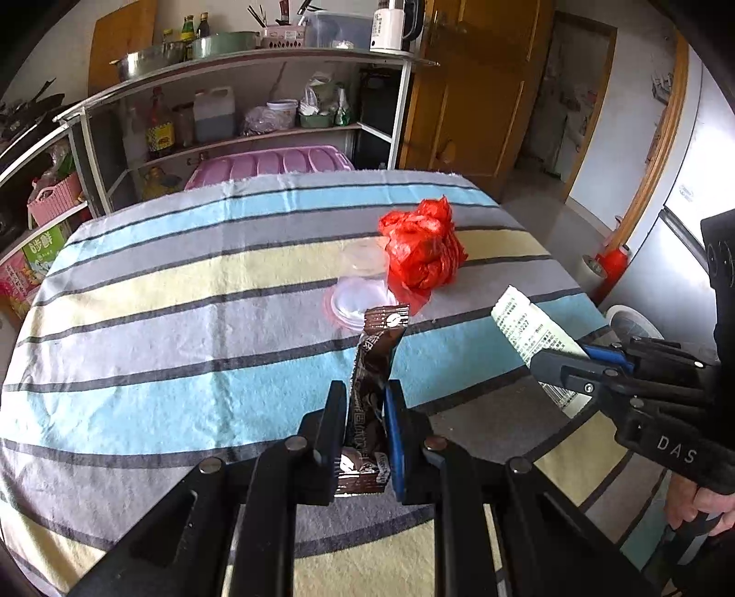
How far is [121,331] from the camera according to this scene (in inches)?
5.69

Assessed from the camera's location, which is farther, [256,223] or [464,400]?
[256,223]

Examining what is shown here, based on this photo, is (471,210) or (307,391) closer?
(307,391)

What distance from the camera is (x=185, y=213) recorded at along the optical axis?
0.789 ft

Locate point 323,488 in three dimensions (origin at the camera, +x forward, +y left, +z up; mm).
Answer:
(67, 11, -47)

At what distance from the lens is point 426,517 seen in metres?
0.104

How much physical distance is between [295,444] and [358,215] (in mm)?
226

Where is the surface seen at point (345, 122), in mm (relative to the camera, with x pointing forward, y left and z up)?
(979, 77, 808)

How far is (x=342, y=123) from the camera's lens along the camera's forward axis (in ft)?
3.193

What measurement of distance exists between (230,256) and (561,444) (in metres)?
0.269

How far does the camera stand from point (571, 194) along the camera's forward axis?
1867mm

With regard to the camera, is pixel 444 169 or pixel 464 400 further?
pixel 444 169

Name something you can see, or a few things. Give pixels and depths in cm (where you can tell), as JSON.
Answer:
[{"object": "clear plastic cup", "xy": [361, 294]}, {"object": "crumpled red plastic bag", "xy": [423, 253], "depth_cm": 15.7}, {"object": "brown snack wrapper", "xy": [381, 349], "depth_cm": 12.2}, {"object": "pink tub", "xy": [271, 163], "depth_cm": 80.3}, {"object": "striped tablecloth", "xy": [184, 322], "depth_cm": 15.9}]

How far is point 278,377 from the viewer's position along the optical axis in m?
0.145

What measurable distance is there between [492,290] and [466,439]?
12.4cm

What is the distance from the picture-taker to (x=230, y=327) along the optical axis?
16.1 cm

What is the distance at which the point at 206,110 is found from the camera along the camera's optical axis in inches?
27.23
